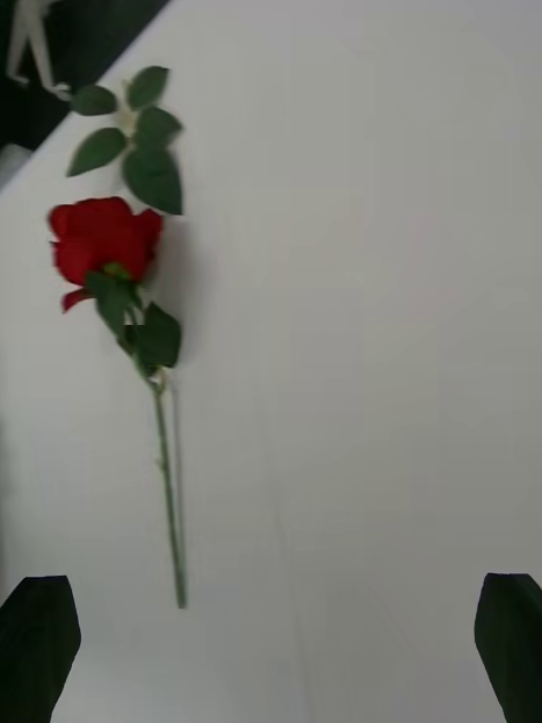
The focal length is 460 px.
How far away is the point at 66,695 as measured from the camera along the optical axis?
461mm

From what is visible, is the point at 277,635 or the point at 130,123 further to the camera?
the point at 130,123

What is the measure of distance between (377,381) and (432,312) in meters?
0.046

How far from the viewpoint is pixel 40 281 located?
0.490 m

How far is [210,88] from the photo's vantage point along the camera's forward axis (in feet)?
1.067

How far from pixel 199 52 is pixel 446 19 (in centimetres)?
18.6

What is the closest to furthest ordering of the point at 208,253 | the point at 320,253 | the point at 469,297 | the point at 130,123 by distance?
the point at 469,297 → the point at 320,253 → the point at 208,253 → the point at 130,123

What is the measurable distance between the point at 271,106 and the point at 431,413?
21.5cm

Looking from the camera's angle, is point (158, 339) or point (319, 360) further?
point (158, 339)

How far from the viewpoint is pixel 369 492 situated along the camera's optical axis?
0.819 ft

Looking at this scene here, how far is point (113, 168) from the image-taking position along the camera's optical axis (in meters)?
0.401

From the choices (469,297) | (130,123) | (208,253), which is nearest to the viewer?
(469,297)

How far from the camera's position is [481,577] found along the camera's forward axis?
0.702 ft

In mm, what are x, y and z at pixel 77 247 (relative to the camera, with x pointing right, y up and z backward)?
(-131, 77, -307)

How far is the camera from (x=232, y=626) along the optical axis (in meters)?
0.314

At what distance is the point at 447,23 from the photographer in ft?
0.730

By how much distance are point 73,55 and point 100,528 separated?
2.043 m

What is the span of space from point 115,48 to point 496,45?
184.2 cm

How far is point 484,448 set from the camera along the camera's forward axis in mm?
213

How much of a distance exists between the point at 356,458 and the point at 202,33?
31.9cm

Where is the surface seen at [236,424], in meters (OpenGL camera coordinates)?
(-0.024, -0.043, -0.311)

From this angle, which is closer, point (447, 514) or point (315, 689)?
point (447, 514)

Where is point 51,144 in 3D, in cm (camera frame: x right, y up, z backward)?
(-23.0, 22.8, -47.2)
